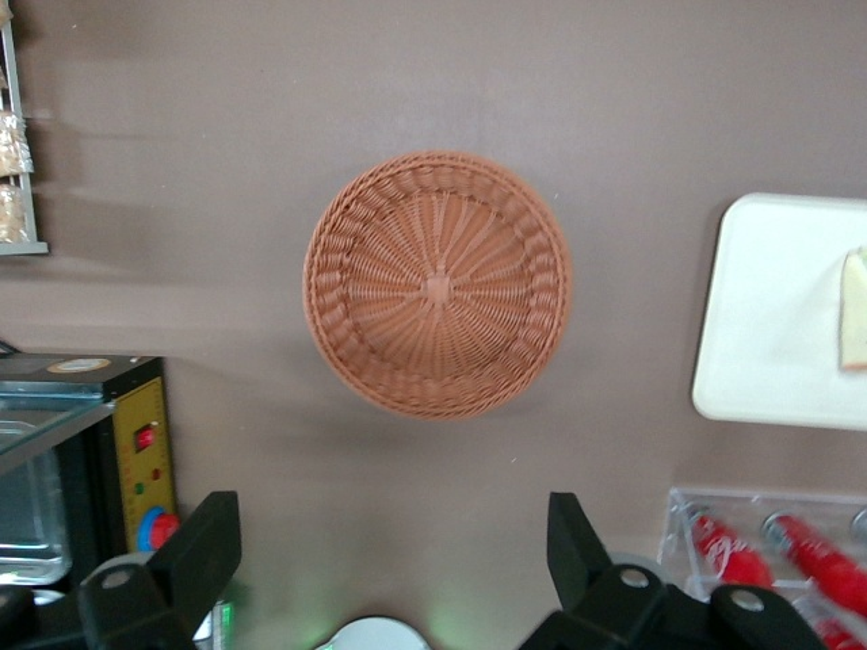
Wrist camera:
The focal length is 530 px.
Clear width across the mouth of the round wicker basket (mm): 273 mm
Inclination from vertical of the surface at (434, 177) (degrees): 35°
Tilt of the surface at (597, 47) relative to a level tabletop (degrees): 0°
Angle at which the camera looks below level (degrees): 79°
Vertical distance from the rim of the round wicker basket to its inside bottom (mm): 46 mm
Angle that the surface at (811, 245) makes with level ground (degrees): 1°
